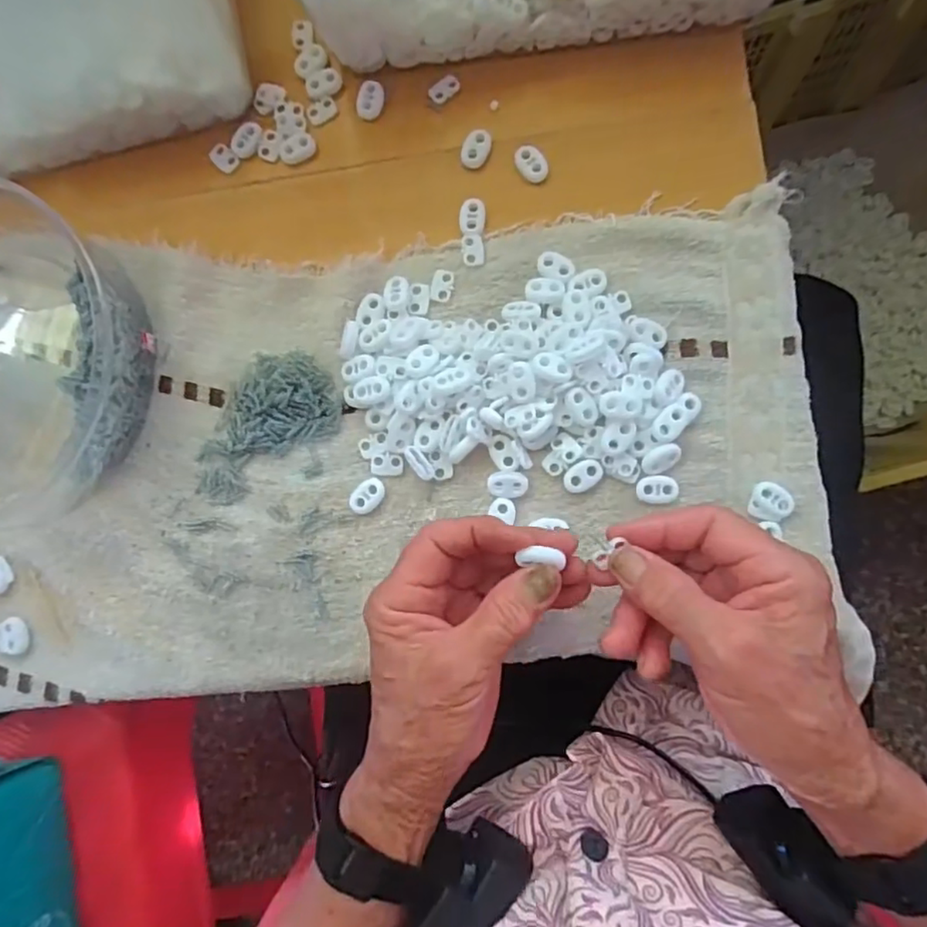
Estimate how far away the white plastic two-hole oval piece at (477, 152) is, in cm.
36.5
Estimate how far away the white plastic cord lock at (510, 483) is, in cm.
34.2
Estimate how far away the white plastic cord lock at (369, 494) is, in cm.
35.1
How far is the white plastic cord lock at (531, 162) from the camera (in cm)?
35.6
